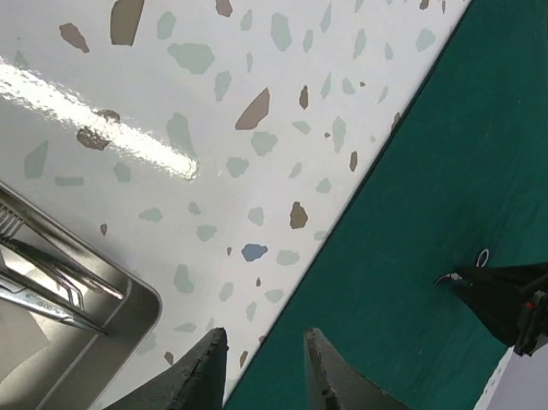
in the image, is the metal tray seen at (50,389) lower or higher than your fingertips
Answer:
Lower
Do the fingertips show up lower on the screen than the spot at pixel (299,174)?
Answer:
Yes
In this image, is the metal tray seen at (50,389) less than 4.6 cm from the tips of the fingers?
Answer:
No
